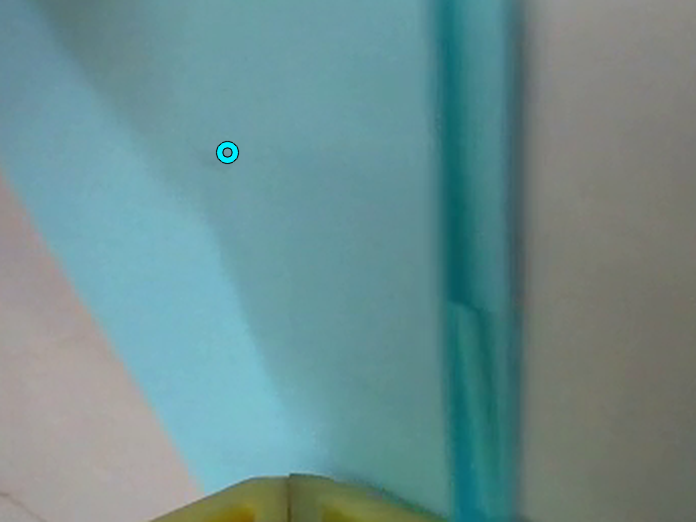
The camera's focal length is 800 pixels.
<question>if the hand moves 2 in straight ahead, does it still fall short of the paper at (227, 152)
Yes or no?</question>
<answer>No</answer>
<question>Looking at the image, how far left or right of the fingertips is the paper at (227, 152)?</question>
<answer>Left 0.3 in</answer>
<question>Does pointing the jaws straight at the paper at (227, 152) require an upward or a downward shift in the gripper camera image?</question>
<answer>Up</answer>
